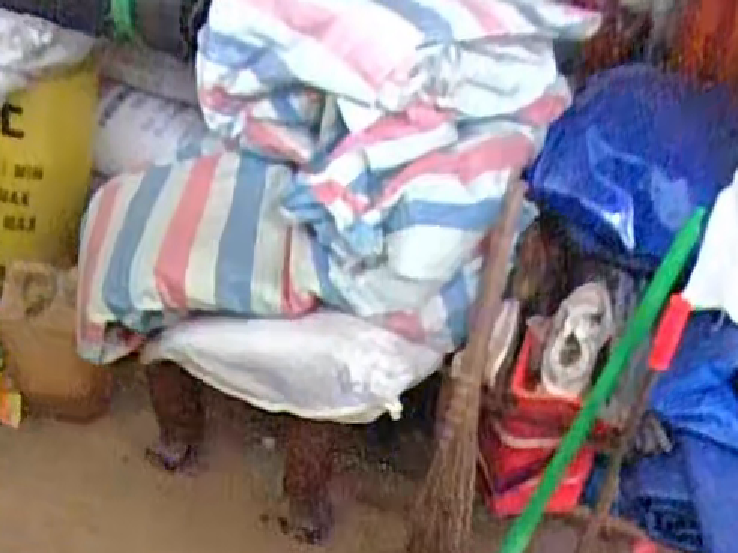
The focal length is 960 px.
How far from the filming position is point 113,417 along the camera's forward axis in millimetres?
2064

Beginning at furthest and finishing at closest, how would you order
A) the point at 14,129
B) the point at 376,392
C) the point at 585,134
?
the point at 14,129, the point at 585,134, the point at 376,392

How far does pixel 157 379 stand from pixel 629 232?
3.428ft

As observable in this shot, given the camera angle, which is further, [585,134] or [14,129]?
[14,129]

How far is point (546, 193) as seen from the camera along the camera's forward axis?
186.1 cm

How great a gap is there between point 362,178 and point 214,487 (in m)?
0.933

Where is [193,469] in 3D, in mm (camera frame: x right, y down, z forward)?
(-393, 431, 2103)

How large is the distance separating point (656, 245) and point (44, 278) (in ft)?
4.419

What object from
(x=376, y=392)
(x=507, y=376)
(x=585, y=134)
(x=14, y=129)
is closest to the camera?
(x=376, y=392)

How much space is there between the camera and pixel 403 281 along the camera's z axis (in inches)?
64.13

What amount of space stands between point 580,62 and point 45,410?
1.381 m

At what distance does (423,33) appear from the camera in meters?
1.557

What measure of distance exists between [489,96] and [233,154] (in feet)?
1.772

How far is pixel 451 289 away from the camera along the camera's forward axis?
170.3cm

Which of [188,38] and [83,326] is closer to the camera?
[83,326]

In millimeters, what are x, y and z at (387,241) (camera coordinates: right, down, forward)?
(29, -58, 1581)

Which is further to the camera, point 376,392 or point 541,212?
point 541,212

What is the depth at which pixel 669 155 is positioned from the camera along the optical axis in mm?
2154

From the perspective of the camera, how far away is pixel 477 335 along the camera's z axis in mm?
1750

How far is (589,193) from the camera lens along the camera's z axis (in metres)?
1.972

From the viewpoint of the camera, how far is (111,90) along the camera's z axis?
2.287 m

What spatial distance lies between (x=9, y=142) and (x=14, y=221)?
0.769ft

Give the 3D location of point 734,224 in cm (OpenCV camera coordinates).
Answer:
(61.1, -8.6, 164.7)
